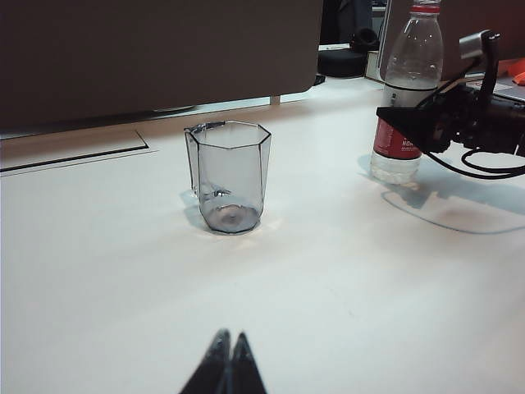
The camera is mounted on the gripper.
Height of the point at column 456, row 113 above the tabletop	11.1 centimetres
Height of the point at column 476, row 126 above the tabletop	10.1 centimetres
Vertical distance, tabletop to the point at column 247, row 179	6.6 centimetres
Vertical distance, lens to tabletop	23.7 centimetres
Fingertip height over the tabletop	15.7 centimetres
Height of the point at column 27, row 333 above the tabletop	0.0 centimetres
